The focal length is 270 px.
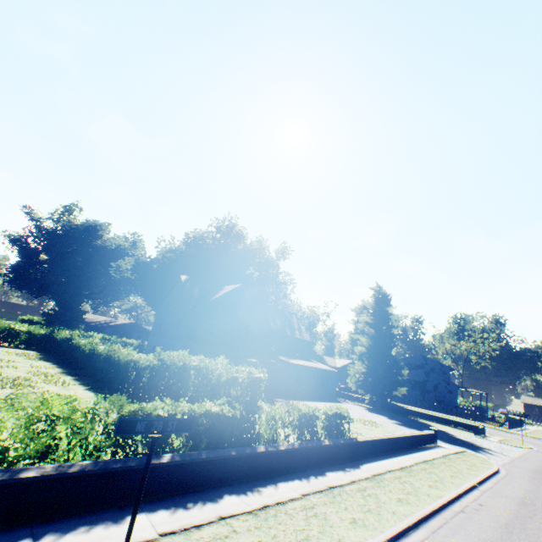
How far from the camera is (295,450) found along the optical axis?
9.20m

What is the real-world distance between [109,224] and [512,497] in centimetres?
7605

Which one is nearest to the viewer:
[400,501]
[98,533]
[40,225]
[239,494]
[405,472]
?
[98,533]

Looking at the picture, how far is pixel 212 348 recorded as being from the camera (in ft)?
86.0

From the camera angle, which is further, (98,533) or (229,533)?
(229,533)

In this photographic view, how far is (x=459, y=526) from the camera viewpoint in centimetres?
752

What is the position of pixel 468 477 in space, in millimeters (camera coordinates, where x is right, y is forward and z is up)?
(8608, 11797, -8977)

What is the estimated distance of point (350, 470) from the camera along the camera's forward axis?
995 centimetres

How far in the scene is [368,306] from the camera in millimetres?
38188

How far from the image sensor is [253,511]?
619 centimetres

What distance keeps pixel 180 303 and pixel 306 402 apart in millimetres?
17502

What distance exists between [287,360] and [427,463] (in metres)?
19.2

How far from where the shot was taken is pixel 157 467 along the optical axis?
20.3 feet

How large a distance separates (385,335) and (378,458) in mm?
24552

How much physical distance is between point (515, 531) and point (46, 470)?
12.1 meters

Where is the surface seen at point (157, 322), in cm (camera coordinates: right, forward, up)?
(-1445, 3462, -655)

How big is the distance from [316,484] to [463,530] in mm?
3975

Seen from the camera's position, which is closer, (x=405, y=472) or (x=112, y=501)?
(x=112, y=501)

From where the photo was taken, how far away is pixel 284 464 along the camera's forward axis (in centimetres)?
877

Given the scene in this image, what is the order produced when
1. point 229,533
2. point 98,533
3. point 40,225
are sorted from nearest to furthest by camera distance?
point 98,533, point 229,533, point 40,225

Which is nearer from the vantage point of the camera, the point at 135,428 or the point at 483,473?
the point at 135,428

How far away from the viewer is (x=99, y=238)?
5931 centimetres

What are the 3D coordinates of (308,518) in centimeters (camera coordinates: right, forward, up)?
(88, 629, -575)
